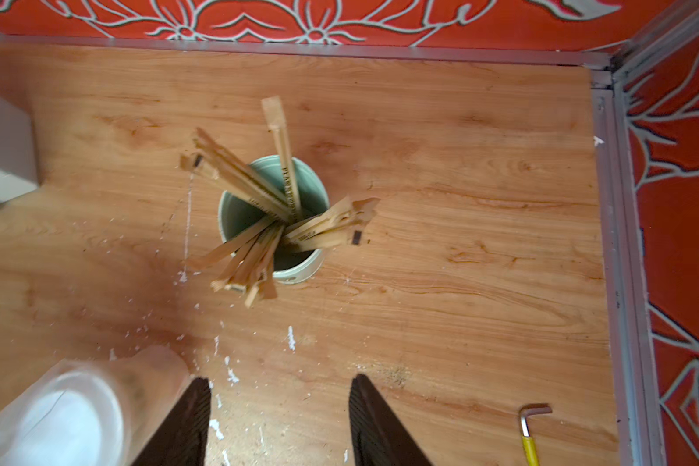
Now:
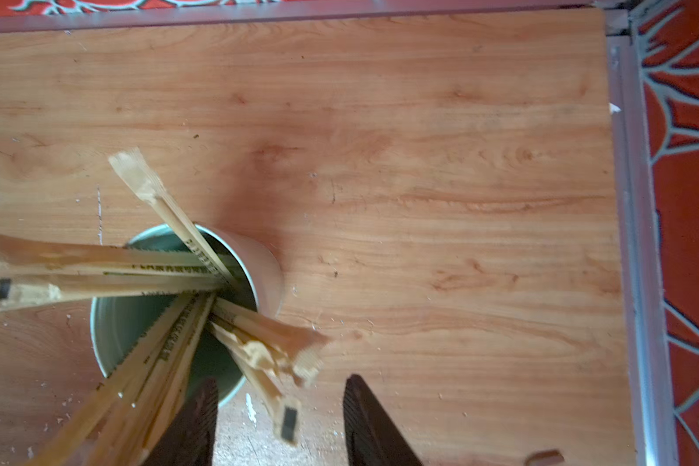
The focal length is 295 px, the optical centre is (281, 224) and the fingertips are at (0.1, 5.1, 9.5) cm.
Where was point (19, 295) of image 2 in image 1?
[202, 168]
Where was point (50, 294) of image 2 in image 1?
[213, 174]
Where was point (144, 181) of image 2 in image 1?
[276, 117]
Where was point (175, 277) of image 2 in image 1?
[267, 199]
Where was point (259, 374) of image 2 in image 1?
[335, 229]
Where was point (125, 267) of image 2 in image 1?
[245, 176]
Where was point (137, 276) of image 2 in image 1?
[250, 187]
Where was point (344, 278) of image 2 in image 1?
[375, 244]
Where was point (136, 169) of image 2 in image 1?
[274, 108]
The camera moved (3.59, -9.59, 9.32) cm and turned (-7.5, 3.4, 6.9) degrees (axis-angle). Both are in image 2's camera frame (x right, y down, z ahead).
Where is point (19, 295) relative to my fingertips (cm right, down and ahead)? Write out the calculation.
Same point in image 1: (202, 168)
Lens distortion: small
Corrected for the turn = (202, 168) rotated by (7.5, -3.4, -6.9) degrees = (171, 137)
Shift in y = 137 − 295 = -158 px
Pixels from centre = 137 − 224 = -87 px
Depth = (focal length × move down − pixels from centre × move ahead) ÷ shift = (295 × (-9.59) − (-87) × 9.32) ÷ (-158) = (-2829.05 − (-810.84)) ÷ (-158) = -2018.21 ÷ (-158) = 12.8 cm
Right of the camera ≈ -11.4 cm
Down from the camera ≈ 2.9 cm
Offset = (right, down, depth) − fingertips = (-11.4, 2.9, 12.8) − (0.1, 5.1, 9.5) = (-11.5, -2.2, 3.3) cm
Between the fingers? no
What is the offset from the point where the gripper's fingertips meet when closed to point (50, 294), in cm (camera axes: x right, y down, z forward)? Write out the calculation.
Same point in image 1: (213, 174)
Lens distortion: small
Corrected for the turn = (213, 174) rotated by (7.5, -3.4, -6.9) degrees = (184, 142)
Shift in y = 142 − 294 = -152 px
Pixels from centre = 142 − 224 = -82 px
Depth = (focal length × move down − pixels from centre × move ahead) ÷ shift = (295 × (-9.59) − (-82) × 9.32) ÷ (-152) = (-2829.05 − (-764.24)) ÷ (-152) = -2064.81 ÷ (-152) = 13.6 cm
Right of the camera ≈ -10.7 cm
Down from the camera ≈ 3.0 cm
Offset = (right, down, depth) − fingertips = (-10.7, 3.0, 13.6) − (0.1, 5.1, 9.5) = (-10.8, -2.1, 4.1) cm
Between the fingers? no
